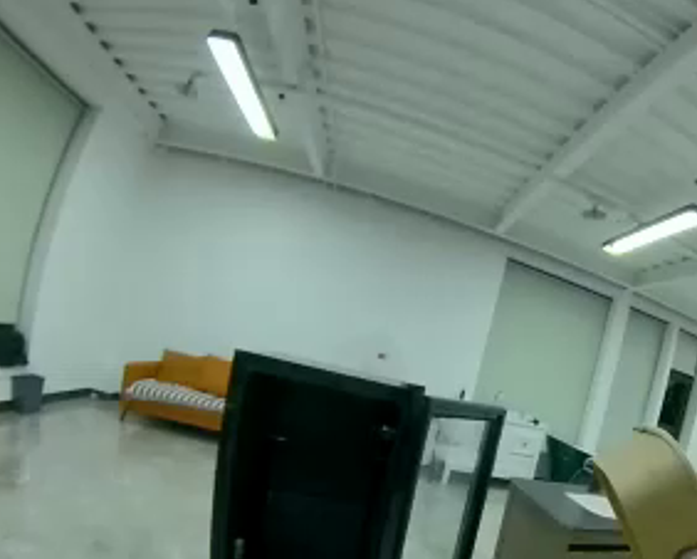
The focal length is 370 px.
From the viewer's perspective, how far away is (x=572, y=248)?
3.831 metres

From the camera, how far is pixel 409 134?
10.709 feet

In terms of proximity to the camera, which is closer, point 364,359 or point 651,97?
point 651,97

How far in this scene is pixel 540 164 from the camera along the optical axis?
2.832 m

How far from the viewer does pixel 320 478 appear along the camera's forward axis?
0.898 meters

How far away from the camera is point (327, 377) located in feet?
2.474

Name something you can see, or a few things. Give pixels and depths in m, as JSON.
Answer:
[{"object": "tub", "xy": [671, 508], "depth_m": 0.119}, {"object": "fridge", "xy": [312, 498], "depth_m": 0.901}]

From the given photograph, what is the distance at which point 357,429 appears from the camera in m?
0.852

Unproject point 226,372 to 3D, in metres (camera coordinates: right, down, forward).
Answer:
(-1.232, 0.848, 3.855)

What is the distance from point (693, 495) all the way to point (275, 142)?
14.899 feet

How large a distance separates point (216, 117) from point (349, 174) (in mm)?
1460

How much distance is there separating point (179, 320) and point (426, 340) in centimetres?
258.5

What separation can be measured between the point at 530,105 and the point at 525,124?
8.37 inches

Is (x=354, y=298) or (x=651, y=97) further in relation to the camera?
(x=354, y=298)

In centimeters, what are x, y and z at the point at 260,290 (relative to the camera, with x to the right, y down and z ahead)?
(-89.4, 9.7, 415.6)

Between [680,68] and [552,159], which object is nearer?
[680,68]

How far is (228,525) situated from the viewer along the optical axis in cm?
71.8

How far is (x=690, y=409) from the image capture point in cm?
334.9
